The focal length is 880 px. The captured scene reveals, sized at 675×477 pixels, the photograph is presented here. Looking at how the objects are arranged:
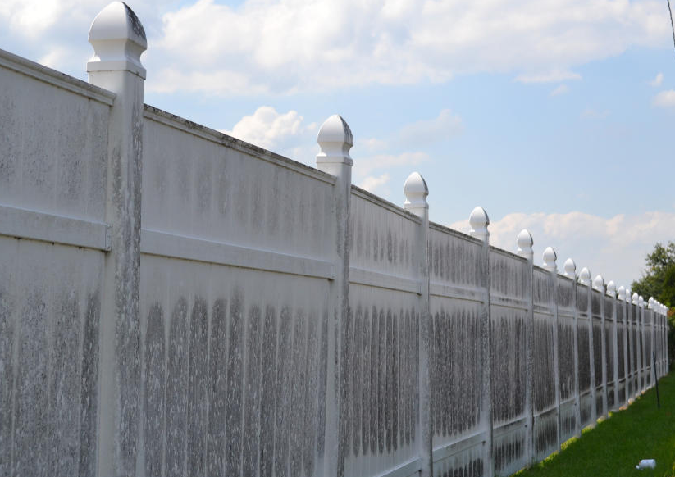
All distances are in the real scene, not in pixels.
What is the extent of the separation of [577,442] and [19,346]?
11076 millimetres

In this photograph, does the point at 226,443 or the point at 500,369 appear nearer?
the point at 226,443

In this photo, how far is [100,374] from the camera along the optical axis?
10.2ft

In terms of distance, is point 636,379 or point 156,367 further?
point 636,379

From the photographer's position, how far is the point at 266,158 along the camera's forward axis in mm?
4366

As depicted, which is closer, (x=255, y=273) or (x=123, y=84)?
(x=123, y=84)

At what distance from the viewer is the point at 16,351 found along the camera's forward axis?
2.74 meters

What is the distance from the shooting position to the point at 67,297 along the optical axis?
9.68ft

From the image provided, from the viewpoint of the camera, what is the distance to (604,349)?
55.8ft

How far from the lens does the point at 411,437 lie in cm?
662

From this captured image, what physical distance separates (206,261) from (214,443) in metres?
0.80

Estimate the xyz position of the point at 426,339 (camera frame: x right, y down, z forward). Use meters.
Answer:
(0.69, 0.79, 6.87)

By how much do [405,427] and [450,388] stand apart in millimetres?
1235

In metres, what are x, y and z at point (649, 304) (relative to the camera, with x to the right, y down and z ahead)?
(9.83, 2.08, 27.79)

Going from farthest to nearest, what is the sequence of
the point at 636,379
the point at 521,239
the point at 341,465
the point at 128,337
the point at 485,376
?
the point at 636,379 > the point at 521,239 > the point at 485,376 > the point at 341,465 > the point at 128,337

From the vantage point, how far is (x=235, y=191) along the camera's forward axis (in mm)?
4066

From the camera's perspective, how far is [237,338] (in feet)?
13.2

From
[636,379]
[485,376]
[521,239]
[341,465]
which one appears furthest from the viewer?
[636,379]

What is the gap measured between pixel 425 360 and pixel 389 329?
2.55 feet

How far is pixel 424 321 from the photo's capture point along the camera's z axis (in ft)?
22.6

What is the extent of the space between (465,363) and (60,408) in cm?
562

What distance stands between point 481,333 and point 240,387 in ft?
16.3

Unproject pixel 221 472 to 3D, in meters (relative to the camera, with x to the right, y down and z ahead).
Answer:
(-0.52, 1.04, 3.89)
